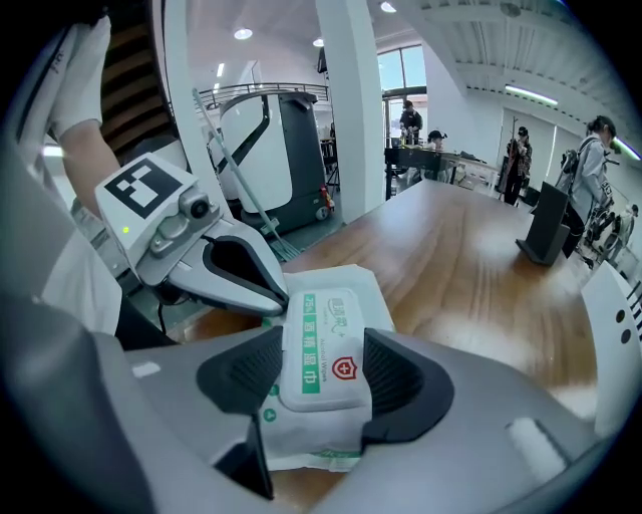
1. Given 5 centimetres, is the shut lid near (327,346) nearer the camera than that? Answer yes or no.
no
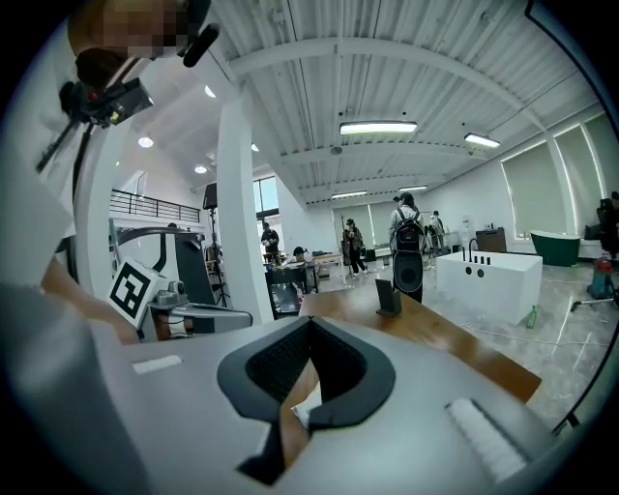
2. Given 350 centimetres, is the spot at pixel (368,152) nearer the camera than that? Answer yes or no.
yes
